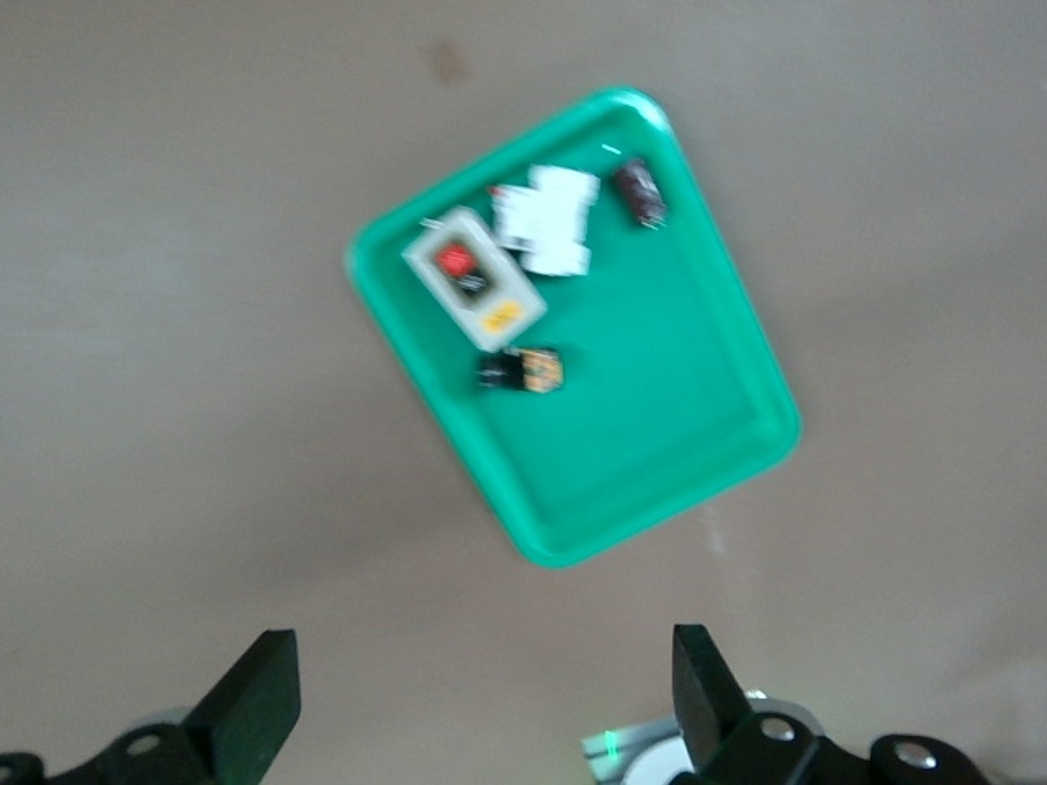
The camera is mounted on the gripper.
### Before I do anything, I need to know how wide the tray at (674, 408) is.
about 26.5cm

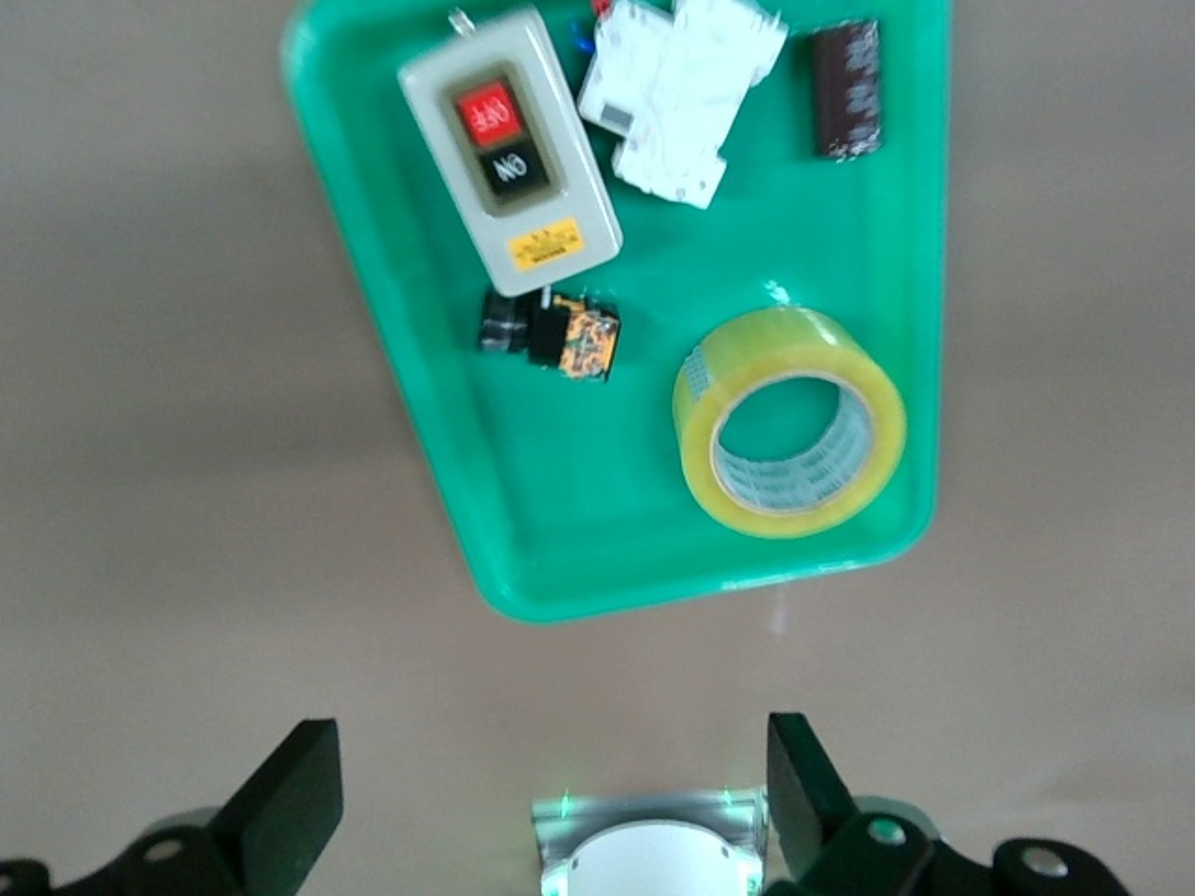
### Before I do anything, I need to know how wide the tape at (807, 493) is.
about 10.9cm

